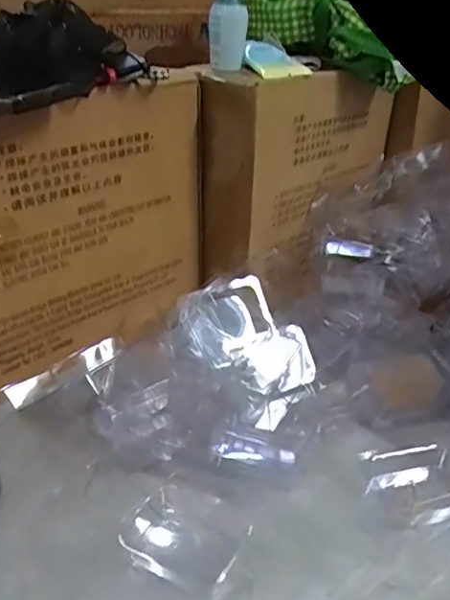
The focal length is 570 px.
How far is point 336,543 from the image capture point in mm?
419

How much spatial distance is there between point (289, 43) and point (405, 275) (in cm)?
30.0

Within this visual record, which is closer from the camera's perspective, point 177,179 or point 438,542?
point 438,542

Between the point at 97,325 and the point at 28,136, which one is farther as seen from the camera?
the point at 97,325

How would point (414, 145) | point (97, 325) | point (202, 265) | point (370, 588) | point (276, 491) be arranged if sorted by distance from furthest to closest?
point (414, 145) > point (202, 265) > point (97, 325) > point (276, 491) > point (370, 588)

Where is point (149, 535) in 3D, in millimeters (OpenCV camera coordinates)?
(-55, 172, 417)

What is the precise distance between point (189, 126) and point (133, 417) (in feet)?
0.974

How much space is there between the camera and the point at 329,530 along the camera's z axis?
0.429 metres

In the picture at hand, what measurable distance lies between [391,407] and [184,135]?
341 mm

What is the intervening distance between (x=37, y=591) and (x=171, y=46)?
67.0cm

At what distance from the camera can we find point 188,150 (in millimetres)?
598

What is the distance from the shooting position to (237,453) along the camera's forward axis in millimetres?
474

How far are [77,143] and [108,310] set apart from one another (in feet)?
0.581

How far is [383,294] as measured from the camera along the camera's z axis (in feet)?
2.170

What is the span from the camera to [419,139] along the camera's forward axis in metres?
0.751

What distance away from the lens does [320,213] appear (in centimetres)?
71.0

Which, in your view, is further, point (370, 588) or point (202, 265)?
point (202, 265)

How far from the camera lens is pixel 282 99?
1.888ft

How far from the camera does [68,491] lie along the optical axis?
0.455 meters

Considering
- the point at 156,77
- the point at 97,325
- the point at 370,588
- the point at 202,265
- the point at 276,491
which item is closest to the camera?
the point at 370,588

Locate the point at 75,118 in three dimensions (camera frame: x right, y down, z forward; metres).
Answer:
(-0.128, -0.155, 0.489)

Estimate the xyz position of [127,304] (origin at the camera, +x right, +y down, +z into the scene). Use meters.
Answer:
(-0.104, 0.005, 0.613)

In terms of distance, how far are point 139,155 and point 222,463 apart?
0.298 m
